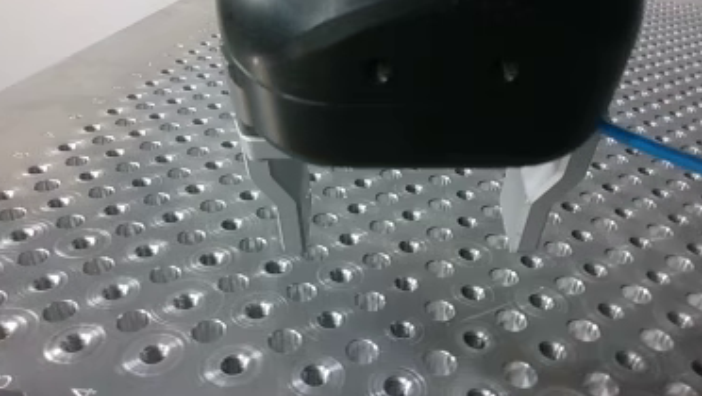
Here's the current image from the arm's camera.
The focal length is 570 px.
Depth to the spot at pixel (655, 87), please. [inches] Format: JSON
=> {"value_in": 13.9}
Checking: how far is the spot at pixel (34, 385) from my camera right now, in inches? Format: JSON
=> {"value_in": 5.2}
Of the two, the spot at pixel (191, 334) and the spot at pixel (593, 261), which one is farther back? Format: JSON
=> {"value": "spot at pixel (593, 261)"}
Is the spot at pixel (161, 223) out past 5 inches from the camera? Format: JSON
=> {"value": true}
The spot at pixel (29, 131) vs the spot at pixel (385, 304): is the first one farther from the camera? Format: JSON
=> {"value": true}
